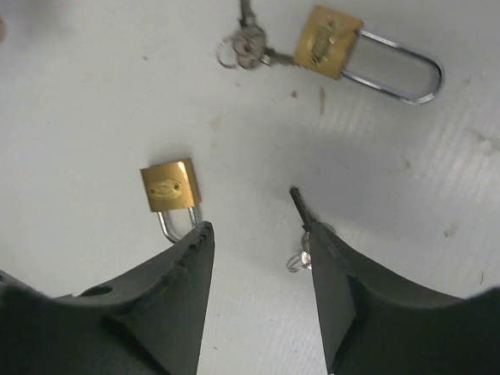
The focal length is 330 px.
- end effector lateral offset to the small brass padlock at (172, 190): left: 6.0 cm
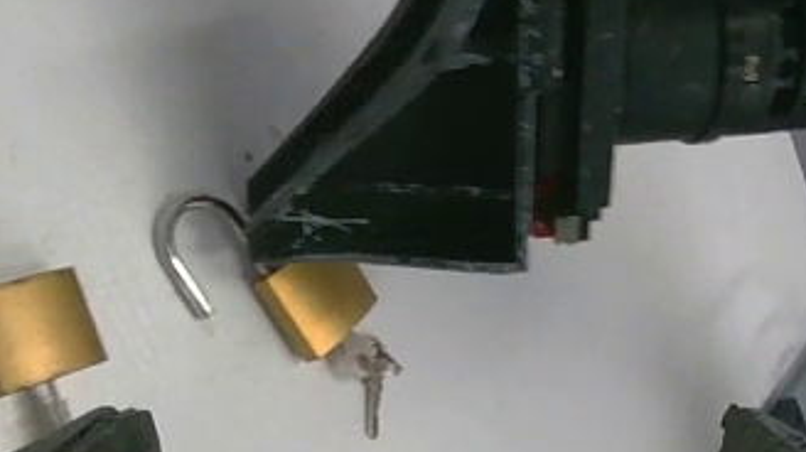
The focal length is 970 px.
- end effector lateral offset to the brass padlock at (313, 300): left: 3.9 cm
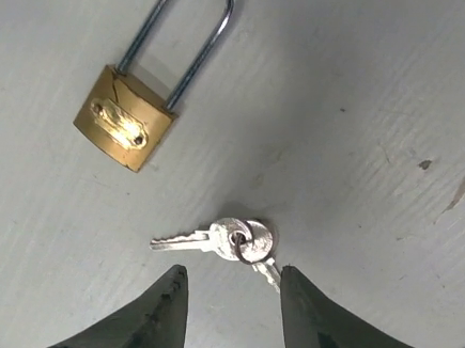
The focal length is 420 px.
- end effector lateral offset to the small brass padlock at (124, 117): left: 3.9 cm
